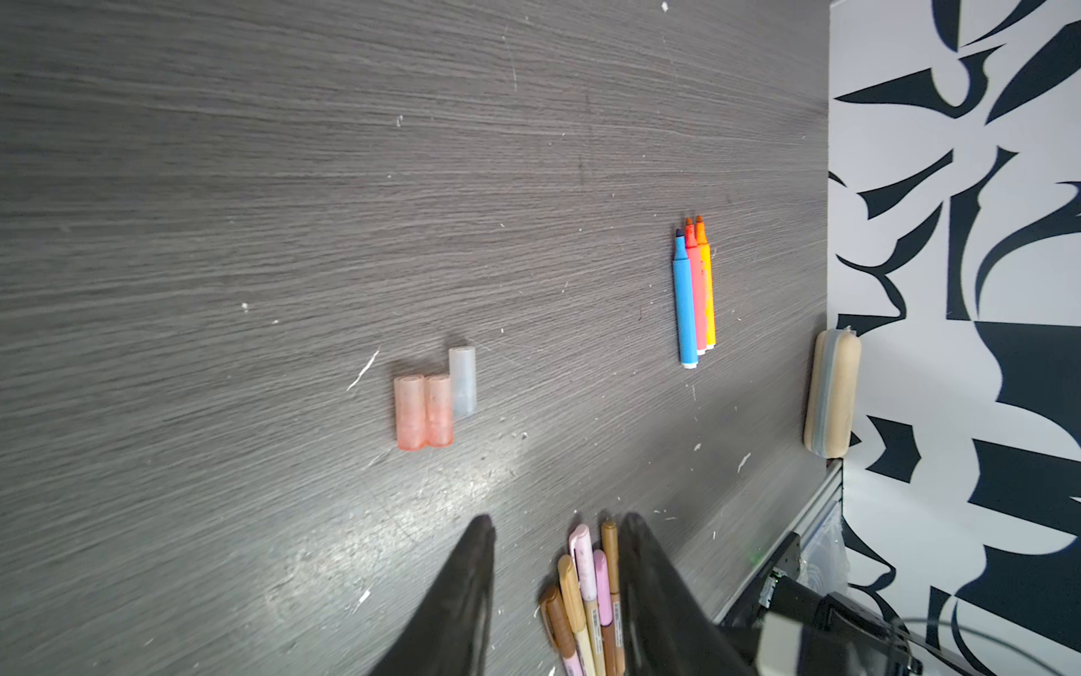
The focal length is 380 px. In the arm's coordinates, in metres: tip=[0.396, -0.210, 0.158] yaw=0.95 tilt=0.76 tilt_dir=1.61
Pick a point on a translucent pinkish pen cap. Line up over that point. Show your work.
Translucent pinkish pen cap: pixel (411, 416)
Going straight down, the gripper lands at: (397, 418)
Offset right in the picture ~ 0.006 m
Offset up in the picture ~ 0.000 m
Picture right, in the arm's axes = (cos(yaw), sin(yaw)) = (cos(0.95), sin(0.95)) = (0.582, 0.813)
Picture up, in the arm's axes = (-sin(yaw), cos(yaw)) = (-0.813, 0.582)
Move = offset right * picture right + offset up * picture up = 0.006 * (0.582, 0.813) + 0.000 * (-0.813, 0.582) = (0.003, 0.005) m
New position = tip + move = (0.396, -0.210) + (0.003, 0.005) = (0.399, -0.205) m
Length of the move = sqrt(0.003**2 + 0.005**2) = 0.006 m
Lined up before moving (within 0.02 m)? 0.006 < 0.02, so yes
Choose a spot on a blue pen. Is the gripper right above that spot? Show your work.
Blue pen: pixel (681, 263)
Going straight down, the gripper lands at: (397, 418)
Offset right in the picture ~ 0.248 m
Offset up in the picture ~ 0.093 m
Picture right, in the arm's axes = (cos(yaw), sin(yaw)) = (cos(0.95), sin(0.95)) = (0.582, 0.813)
Picture up, in the arm's axes = (-sin(yaw), cos(yaw)) = (-0.813, 0.582)
Move = offset right * picture right + offset up * picture up = 0.248 * (0.582, 0.813) + 0.093 * (-0.813, 0.582) = (0.069, 0.256) m
New position = tip + move = (0.396, -0.210) + (0.069, 0.256) = (0.465, 0.046) m
Length of the move = sqrt(0.069**2 + 0.256**2) = 0.265 m
Lined up (within 0.02 m)? 0.265 >= 0.02, so no
